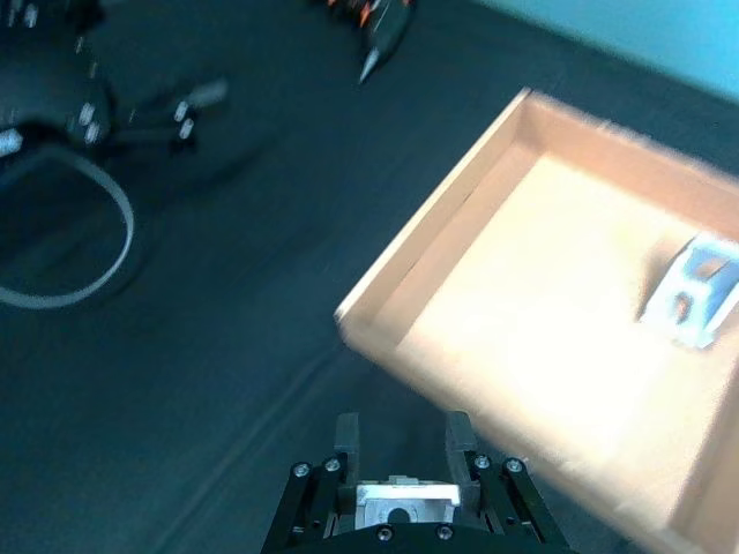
pixel (452, 329) or pixel (304, 195) nearer to camera
Answer: Pixel (452, 329)
If you measured from the camera, would the box seen at (462, 247) or pixel (181, 453) be closer?
Answer: Pixel (181, 453)
Is pixel (687, 60) nearer the camera than pixel (655, 324) is? (yes/no)
Answer: No
pixel (319, 83) vs pixel (268, 200), which is further away
Answer: Pixel (319, 83)
Give the 3D distance separating pixel (452, 329) and the box seen at (462, 247). Measure in inches.
Answer: 2.3 inches
Pixel (304, 195) from pixel (181, 453), distance? Measure in inches.
Answer: 7.1 inches
